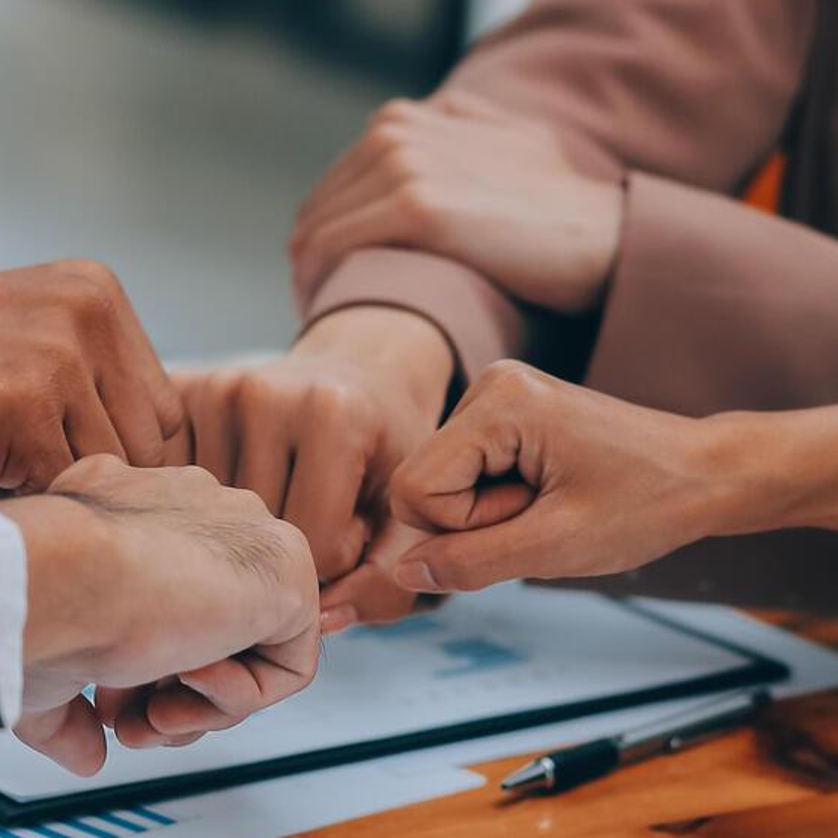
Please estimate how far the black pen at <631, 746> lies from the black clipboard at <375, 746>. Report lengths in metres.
~0.079 m
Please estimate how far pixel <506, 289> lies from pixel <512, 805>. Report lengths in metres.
~0.284 m
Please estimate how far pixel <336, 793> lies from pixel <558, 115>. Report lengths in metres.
~0.400 m
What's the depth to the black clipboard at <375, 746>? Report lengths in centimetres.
~144.7 cm
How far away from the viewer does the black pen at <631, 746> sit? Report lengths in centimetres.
~144.4 cm
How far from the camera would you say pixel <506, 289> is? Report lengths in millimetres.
~1646 mm
